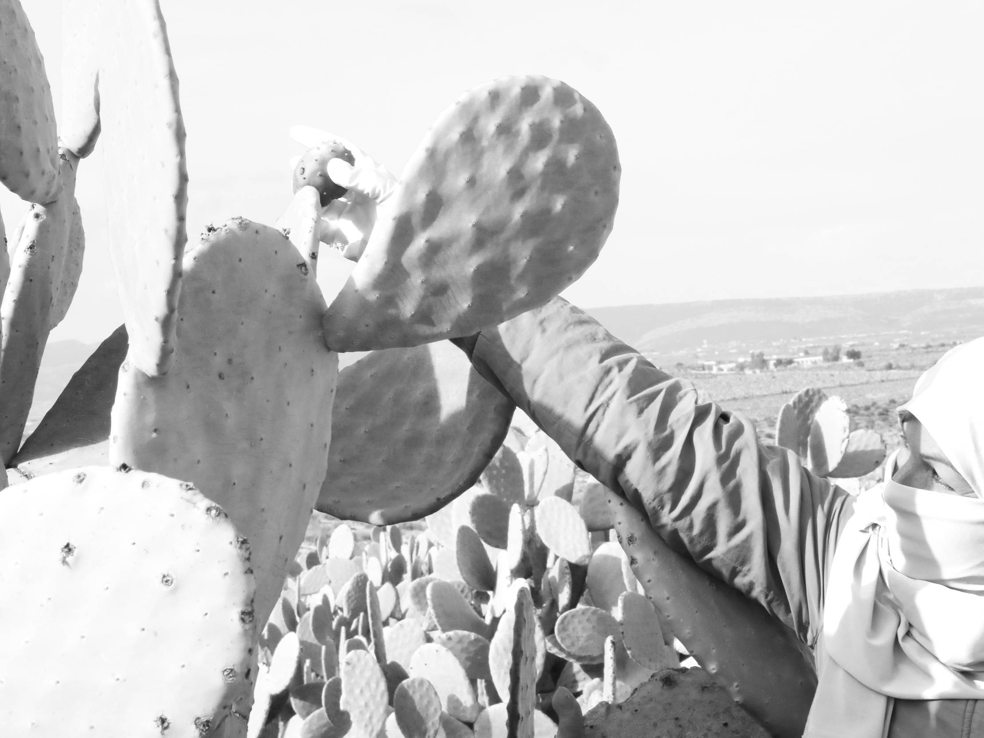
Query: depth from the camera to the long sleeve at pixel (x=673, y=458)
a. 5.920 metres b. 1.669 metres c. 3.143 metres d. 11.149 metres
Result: b.
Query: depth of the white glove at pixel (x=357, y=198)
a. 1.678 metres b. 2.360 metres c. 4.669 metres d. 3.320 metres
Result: a.
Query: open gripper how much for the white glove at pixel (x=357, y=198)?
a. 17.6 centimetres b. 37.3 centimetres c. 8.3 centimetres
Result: c.
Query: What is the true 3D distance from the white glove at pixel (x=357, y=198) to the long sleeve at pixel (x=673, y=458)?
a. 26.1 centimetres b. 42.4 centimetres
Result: b.
